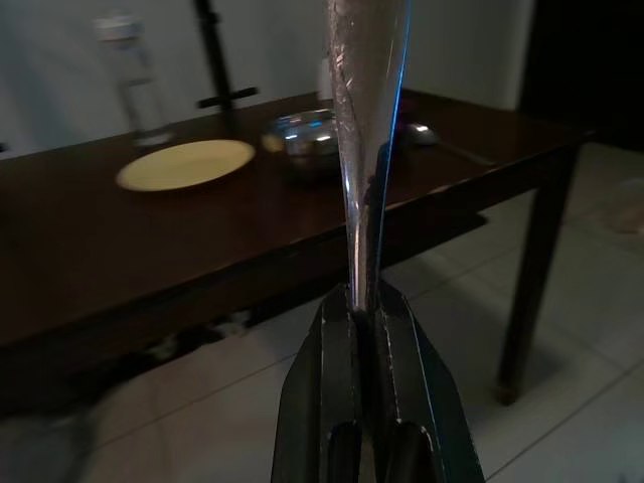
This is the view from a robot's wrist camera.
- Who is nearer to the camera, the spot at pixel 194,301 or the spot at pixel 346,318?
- The spot at pixel 346,318
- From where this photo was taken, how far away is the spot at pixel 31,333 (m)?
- Roughly 0.352 m
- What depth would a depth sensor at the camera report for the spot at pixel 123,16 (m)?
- Roughly 0.722 m
